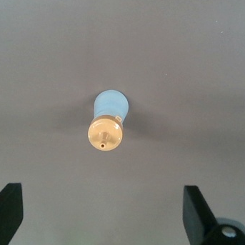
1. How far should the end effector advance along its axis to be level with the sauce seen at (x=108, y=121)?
Around 10.0 in forward.
